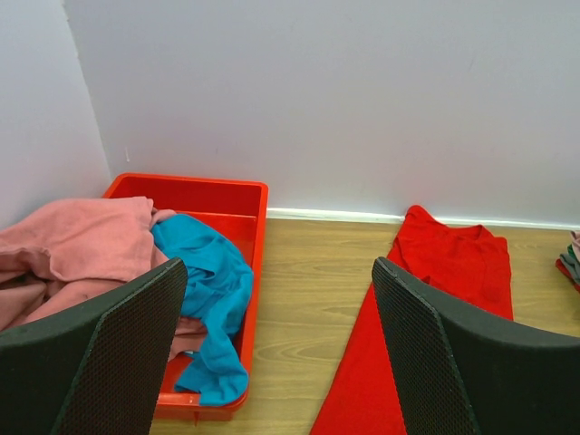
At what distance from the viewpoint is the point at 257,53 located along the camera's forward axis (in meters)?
0.580

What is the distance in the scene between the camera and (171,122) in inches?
25.60

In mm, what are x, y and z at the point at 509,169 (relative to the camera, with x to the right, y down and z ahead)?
(455, -109, 736)

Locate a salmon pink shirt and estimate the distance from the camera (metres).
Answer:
(72, 245), 0.428 metres

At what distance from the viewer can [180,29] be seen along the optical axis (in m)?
0.553

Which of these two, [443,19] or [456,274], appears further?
[456,274]

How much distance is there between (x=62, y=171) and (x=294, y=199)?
42.5 centimetres

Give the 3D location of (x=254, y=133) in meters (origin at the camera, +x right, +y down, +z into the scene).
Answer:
(-0.072, -0.166, 0.669)

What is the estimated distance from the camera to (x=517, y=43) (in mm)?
582

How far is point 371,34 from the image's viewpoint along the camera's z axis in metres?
0.568

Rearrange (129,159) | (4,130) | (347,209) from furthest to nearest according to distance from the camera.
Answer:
(347,209)
(129,159)
(4,130)

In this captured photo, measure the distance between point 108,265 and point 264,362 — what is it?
241 mm

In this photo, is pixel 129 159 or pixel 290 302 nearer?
pixel 290 302

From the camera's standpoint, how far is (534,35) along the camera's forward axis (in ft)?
1.888

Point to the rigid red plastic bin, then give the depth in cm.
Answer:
(190, 179), 69.1 cm

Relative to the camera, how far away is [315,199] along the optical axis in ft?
2.521

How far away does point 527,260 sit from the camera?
71.3cm

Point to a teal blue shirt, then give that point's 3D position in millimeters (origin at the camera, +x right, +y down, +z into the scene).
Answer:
(204, 280), at (-116, 77, 466)

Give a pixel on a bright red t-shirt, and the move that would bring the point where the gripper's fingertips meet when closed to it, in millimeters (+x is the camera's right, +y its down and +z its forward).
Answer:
(444, 271), offset (285, 72, 499)

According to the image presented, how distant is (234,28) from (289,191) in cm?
32.3

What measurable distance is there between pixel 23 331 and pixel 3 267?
37.5 cm
